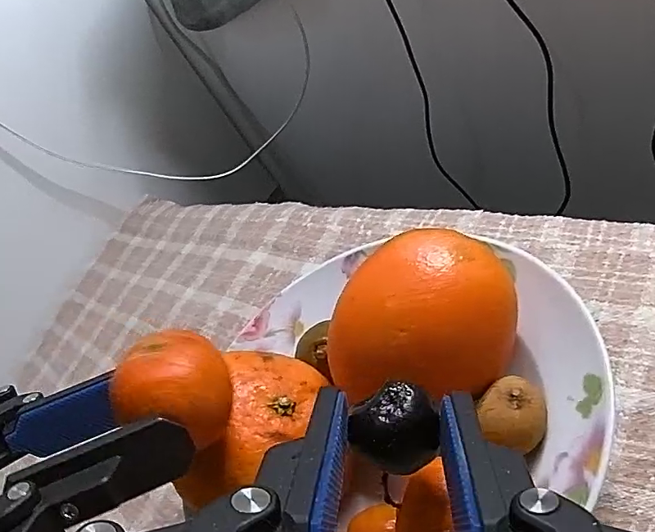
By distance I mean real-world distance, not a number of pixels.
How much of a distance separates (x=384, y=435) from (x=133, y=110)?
510 mm

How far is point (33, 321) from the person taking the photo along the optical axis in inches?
18.24

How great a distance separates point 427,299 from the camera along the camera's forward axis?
0.154 m

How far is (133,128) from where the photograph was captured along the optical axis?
522 mm

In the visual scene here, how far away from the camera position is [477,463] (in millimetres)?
87

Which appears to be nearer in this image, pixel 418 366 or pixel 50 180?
pixel 418 366

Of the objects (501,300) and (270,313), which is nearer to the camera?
(501,300)

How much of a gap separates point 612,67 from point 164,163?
0.468 meters

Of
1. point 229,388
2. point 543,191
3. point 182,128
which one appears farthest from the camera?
point 182,128

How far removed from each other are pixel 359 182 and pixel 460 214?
0.946ft

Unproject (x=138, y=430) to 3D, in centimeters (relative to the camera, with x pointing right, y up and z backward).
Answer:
(-4.9, -4.1, -11.8)

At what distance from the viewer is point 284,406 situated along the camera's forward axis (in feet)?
0.557

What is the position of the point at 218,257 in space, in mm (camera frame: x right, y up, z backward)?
(-82, 7, -371)

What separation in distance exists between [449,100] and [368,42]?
0.270 feet

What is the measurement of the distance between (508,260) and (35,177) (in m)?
0.462

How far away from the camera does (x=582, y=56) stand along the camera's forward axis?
28.1 cm

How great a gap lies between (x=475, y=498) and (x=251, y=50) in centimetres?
49.2

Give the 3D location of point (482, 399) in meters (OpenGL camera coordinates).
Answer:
(0.051, -0.044, -0.157)

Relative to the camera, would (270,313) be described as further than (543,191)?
No

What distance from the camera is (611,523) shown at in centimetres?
13.5

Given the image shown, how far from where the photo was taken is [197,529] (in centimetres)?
7.2

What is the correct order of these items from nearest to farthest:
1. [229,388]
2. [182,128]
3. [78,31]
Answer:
[229,388] < [78,31] < [182,128]

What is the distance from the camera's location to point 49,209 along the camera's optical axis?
46.7 centimetres
